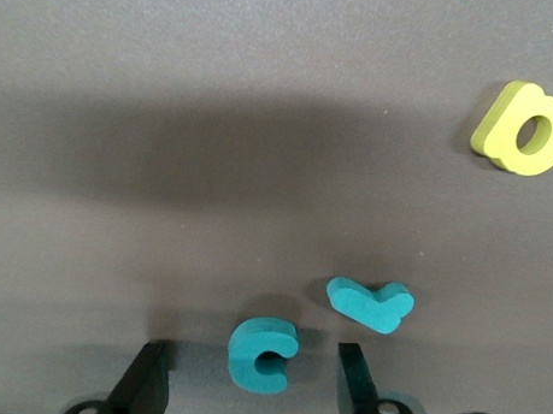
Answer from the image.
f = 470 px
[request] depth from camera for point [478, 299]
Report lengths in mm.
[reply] 161
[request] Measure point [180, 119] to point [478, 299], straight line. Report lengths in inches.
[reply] 4.6
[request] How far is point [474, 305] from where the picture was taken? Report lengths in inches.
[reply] 6.4
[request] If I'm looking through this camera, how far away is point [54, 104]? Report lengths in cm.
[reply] 12.7
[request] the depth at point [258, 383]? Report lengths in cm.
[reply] 15.8
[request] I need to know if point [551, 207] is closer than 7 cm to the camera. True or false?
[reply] False
